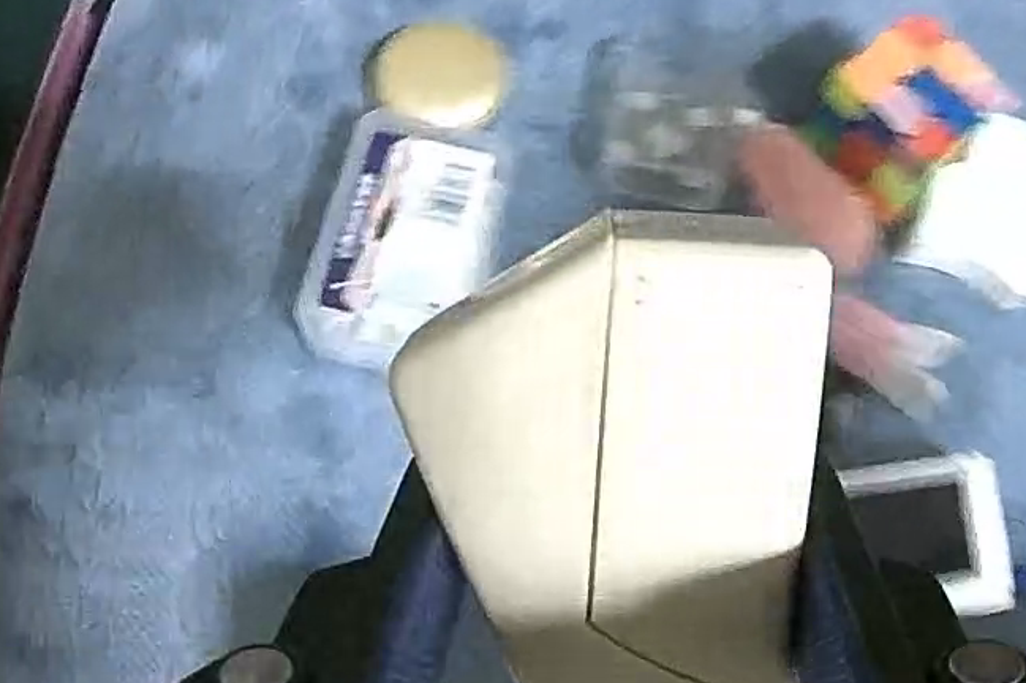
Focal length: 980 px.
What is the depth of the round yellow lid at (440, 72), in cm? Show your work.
Physical span ≈ 5.7 cm
Opposite edges: (370, 54), (506, 89)
Span in the image = sqrt((506 - 370)^2 + (89 - 54)^2) = 140 px
Distance = focal length * physical span / span in the image = 980 * 5.7 / 140 = 39.9 cm
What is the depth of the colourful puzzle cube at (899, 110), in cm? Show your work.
Physical span ≈ 5.5 cm
Opposite edges: (846, 57), (949, 160)
Span in the image = sqrt((949 - 846)^2 + (160 - 57)^2) = 146 px
Distance = focal length * physical span / span in the image = 980 * 5.5 / 146 = 36.9 cm
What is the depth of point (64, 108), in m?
0.514
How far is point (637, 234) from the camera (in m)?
0.097
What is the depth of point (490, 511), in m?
0.100
